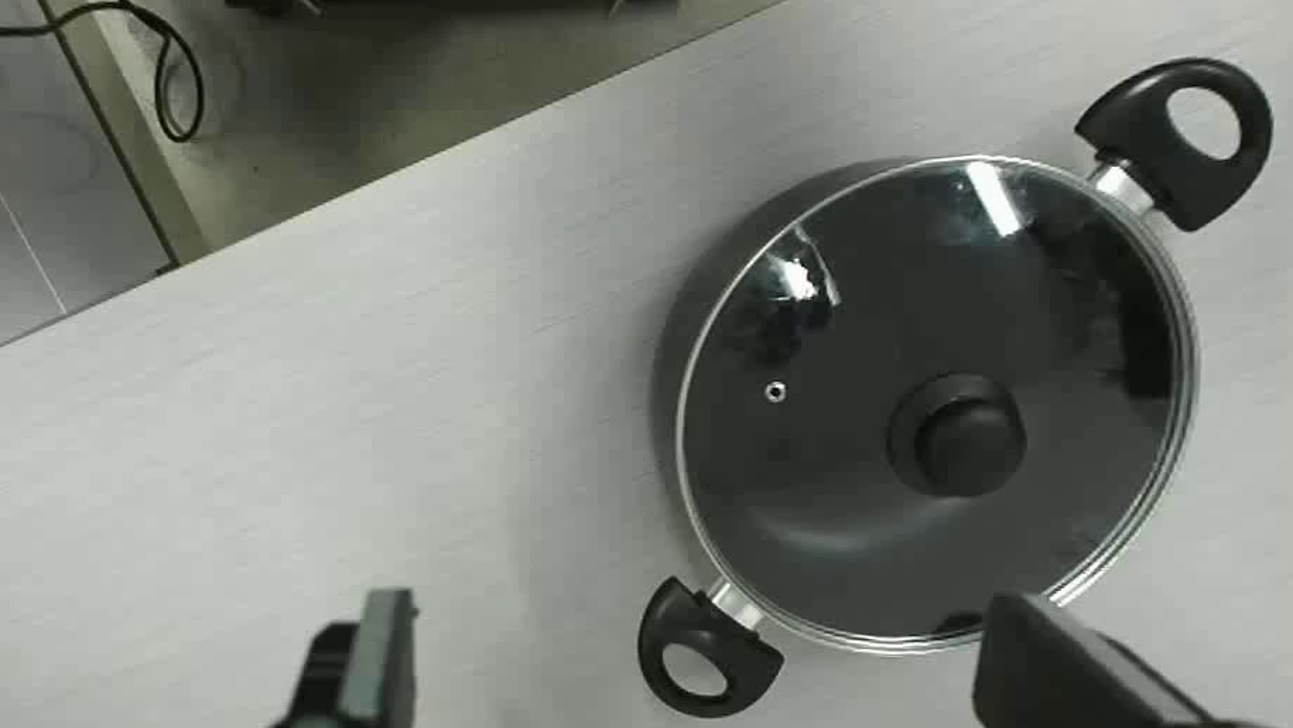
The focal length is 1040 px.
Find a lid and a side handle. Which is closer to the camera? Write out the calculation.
Lid: pixel (939, 397), depth ≈ 48.4 cm
Side handle: pixel (681, 621), depth ≈ 55.6 cm
Compare the depths: 48.4 < 55.6
Answer: lid
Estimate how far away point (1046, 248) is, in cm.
48.1
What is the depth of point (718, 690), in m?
0.646
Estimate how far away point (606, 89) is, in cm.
56.1
